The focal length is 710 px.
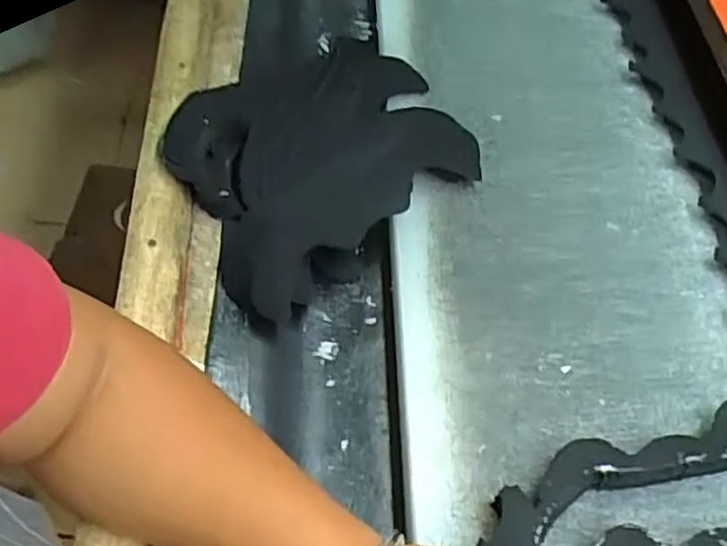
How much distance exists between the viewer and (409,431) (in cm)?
48.2

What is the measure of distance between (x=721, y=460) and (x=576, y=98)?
1.220ft

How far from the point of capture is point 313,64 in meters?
0.671

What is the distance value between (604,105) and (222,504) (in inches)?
19.97

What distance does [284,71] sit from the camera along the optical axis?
2.279 feet

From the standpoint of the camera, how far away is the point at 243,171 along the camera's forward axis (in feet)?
1.885

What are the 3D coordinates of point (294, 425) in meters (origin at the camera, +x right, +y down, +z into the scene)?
(-0.050, 0.110, 0.510)

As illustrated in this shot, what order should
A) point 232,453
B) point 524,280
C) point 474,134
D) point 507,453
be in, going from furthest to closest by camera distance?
point 474,134 → point 524,280 → point 507,453 → point 232,453

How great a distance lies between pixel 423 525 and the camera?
44.5 cm

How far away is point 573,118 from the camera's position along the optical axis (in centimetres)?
66.6

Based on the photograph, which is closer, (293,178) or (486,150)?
(293,178)

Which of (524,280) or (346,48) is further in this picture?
(346,48)

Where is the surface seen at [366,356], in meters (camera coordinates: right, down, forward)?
(0.002, 0.064, 0.543)

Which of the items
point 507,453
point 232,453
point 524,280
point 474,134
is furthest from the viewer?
point 474,134

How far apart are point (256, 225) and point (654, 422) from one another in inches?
13.03

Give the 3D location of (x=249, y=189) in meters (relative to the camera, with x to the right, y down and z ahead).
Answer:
(-0.092, -0.068, 0.571)

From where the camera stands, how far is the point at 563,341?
52.9cm

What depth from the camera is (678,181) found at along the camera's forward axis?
62.8 cm

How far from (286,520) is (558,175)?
388mm

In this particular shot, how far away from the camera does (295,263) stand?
542mm

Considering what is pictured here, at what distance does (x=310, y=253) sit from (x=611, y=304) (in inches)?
9.34

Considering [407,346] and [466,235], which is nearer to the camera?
[407,346]

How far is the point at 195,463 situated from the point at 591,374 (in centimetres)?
29.3
